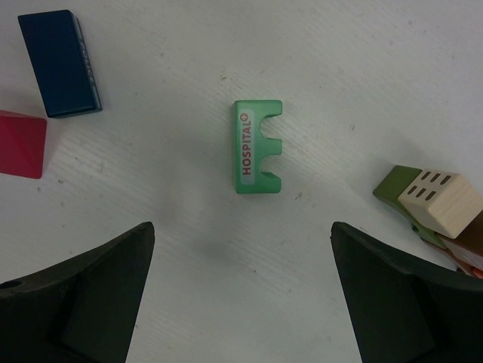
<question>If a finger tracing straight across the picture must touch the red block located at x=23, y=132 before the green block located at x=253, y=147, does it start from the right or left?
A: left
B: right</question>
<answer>A</answer>
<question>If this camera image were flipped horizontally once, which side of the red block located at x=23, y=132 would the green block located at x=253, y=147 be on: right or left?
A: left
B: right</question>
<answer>A</answer>
